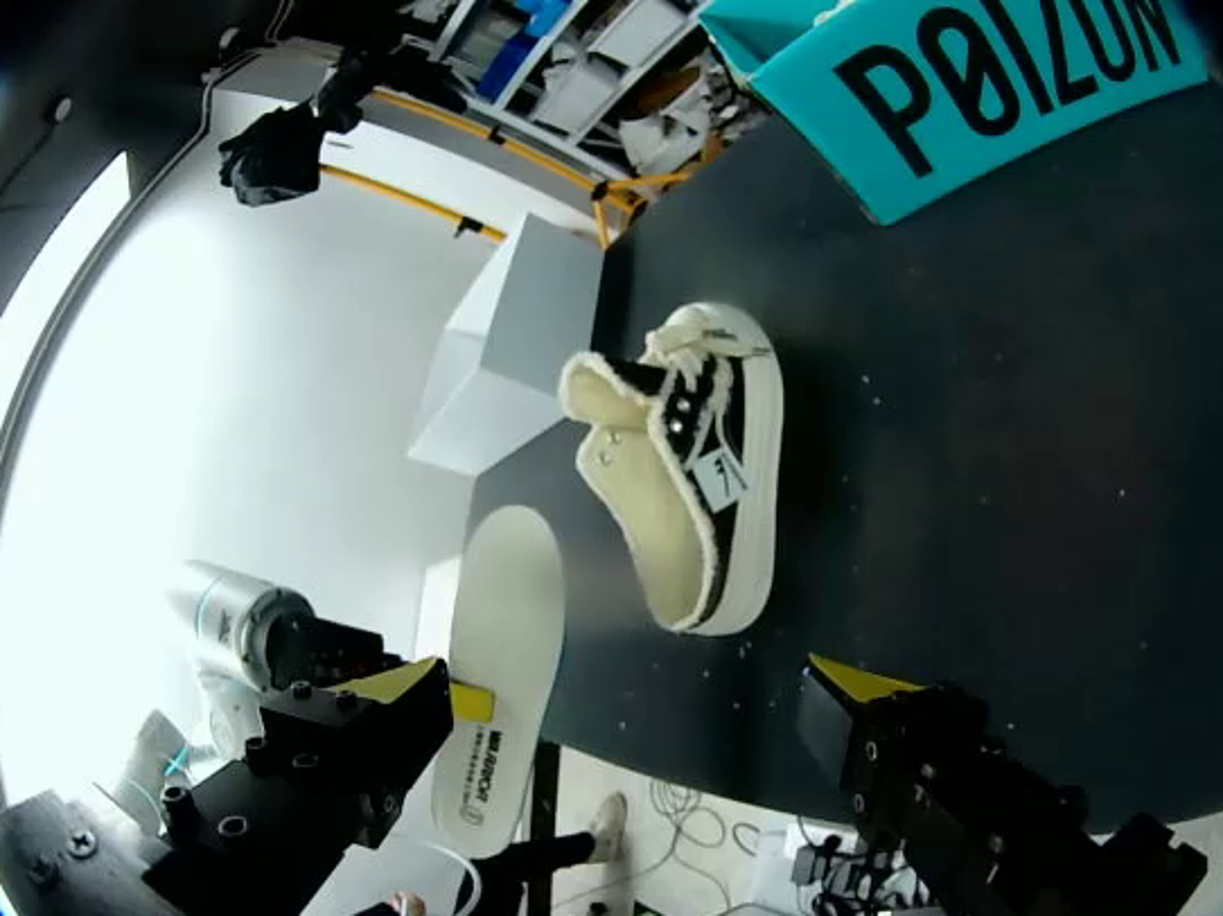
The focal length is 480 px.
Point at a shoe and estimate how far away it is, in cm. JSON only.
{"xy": [678, 454], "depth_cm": 27.2}
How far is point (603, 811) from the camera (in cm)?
132.8
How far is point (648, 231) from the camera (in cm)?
57.4
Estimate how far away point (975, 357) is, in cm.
20.9
